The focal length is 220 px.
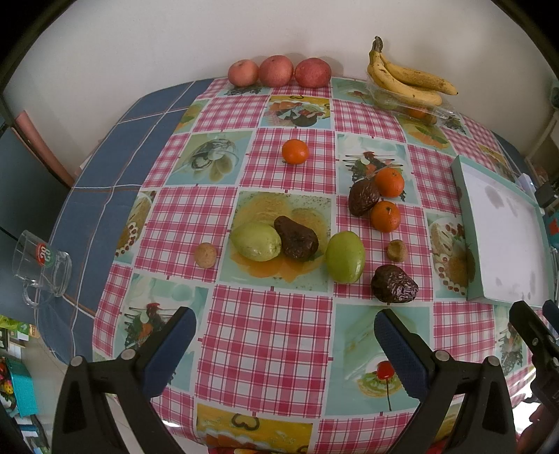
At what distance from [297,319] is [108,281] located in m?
0.253

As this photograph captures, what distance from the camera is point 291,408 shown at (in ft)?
0.512

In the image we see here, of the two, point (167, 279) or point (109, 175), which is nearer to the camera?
point (167, 279)

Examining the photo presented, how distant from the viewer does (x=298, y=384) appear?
0.548ft

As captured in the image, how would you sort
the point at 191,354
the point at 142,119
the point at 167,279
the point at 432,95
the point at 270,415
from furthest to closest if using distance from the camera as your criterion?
the point at 142,119
the point at 432,95
the point at 167,279
the point at 191,354
the point at 270,415

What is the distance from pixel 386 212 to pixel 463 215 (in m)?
0.146

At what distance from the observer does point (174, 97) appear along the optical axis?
1.290 feet

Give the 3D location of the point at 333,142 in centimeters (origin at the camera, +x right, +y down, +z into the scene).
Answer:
(7.3, -15.2, 28.4)

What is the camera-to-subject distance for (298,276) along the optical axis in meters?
0.214

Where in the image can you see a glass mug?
[41,267]

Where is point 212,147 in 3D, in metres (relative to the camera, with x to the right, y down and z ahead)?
(-0.109, -0.152, 0.295)

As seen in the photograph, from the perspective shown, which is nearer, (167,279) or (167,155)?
(167,279)

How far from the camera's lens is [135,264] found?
22.7 cm

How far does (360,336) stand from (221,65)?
63.1 centimetres

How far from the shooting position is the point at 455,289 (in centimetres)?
19.6

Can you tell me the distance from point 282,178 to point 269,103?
0.619 ft

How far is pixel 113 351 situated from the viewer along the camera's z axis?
0.174 m

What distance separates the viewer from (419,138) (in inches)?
11.15
